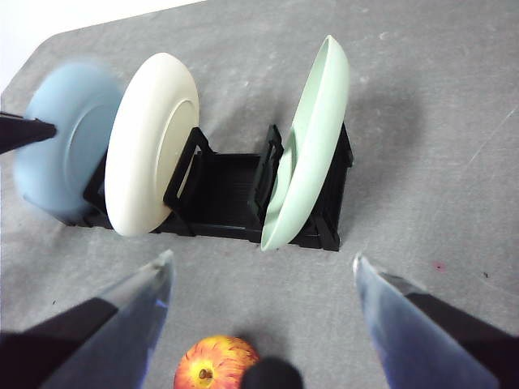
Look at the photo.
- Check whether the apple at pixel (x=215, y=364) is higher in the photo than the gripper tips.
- No.
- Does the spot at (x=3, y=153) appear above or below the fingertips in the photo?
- Above.
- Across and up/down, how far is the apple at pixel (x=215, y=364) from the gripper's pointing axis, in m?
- Left: 0.040 m, down: 0.159 m.
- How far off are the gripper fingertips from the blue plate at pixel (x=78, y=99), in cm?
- Approx. 35.2 cm.
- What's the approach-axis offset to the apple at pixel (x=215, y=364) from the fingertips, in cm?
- Approx. 10.7 cm.
